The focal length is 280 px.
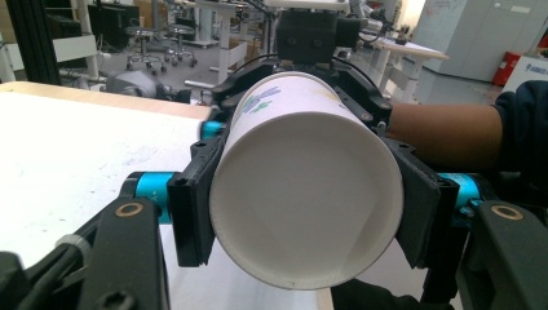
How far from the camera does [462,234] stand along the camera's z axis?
0.074 meters

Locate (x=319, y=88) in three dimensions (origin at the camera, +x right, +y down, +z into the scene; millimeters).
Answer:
(20, -27, 118)

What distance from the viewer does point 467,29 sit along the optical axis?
4201mm

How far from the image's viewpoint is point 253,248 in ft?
0.270

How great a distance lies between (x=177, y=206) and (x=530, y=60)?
12.880 ft

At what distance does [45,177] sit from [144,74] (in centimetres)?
184.7

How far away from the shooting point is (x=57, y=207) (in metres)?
0.258

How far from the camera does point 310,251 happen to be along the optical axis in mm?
83

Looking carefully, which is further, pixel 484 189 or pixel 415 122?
pixel 415 122

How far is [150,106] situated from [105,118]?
3.95 inches

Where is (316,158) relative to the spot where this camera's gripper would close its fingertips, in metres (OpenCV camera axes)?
(0.001, -0.005, -0.034)

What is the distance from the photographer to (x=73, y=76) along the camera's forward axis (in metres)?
2.235

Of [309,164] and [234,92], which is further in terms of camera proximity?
[234,92]

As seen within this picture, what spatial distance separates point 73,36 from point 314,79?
268.6 cm

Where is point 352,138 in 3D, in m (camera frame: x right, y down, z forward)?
(0.022, -0.004, 0.077)

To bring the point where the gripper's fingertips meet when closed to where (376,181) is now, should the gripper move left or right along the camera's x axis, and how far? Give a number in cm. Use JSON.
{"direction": "right", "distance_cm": 1.9}

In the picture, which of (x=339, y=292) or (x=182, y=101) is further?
(x=182, y=101)

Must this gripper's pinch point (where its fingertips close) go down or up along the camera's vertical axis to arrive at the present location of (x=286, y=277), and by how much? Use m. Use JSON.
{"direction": "down", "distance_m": 0.030}

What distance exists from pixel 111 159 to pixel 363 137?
0.345 m

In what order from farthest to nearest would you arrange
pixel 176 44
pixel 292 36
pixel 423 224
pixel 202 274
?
1. pixel 176 44
2. pixel 202 274
3. pixel 292 36
4. pixel 423 224

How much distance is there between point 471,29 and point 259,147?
5428 mm

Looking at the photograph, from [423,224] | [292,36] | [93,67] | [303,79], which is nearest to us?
[423,224]

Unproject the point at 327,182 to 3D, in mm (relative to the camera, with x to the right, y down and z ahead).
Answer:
(16, 8, 80)

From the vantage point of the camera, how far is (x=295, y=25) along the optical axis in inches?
7.24

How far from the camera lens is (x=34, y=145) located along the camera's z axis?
34.3cm

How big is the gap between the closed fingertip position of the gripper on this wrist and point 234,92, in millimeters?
105

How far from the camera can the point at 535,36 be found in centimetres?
415.1
